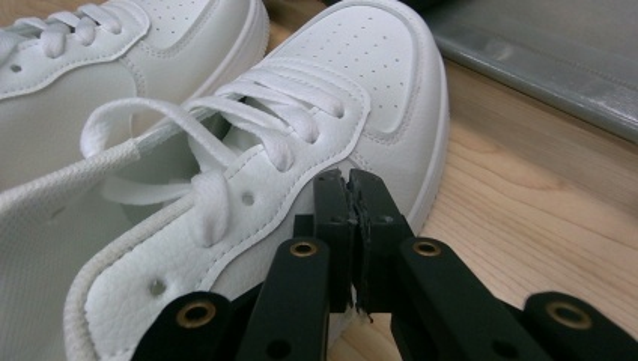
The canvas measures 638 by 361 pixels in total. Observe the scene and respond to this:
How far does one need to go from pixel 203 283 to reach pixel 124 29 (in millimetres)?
159

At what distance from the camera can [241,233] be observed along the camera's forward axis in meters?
0.09

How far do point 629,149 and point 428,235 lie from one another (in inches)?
4.25

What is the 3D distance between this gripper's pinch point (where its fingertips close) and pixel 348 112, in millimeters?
33

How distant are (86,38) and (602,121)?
26.1 cm

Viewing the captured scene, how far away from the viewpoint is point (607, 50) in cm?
18.2

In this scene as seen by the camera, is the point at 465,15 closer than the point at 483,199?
No

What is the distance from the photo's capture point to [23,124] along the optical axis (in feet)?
0.47

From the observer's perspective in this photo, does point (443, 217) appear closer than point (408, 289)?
No

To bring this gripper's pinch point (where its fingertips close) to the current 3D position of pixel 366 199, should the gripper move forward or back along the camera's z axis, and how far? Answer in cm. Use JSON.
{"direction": "back", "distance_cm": 2.6}

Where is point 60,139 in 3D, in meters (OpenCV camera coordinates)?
(-0.125, -0.020, 0.158)

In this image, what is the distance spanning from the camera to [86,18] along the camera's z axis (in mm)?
167

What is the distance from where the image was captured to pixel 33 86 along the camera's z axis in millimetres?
144

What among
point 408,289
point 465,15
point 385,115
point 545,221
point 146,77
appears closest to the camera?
point 408,289

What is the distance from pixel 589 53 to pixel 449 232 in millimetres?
133

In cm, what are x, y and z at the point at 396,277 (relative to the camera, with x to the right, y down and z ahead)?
(1.8, 2.2, 7.5)

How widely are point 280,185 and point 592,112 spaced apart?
0.561ft

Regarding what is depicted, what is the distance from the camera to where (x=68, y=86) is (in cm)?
15.3

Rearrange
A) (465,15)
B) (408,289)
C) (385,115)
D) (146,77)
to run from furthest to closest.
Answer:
(465,15) > (146,77) > (385,115) > (408,289)

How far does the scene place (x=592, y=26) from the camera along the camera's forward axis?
0.627 feet

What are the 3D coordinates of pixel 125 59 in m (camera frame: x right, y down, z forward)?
(-0.099, -0.062, 0.167)

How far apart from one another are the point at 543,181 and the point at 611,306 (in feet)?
0.19

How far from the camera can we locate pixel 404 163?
0.425ft

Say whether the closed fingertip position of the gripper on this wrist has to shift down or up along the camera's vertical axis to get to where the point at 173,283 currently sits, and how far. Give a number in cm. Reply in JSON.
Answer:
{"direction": "down", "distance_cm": 1.7}

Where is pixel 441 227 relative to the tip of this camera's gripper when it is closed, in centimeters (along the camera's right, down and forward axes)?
(5.2, 1.7, 4.9)

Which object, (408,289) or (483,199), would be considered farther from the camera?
(483,199)

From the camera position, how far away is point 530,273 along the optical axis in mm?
145
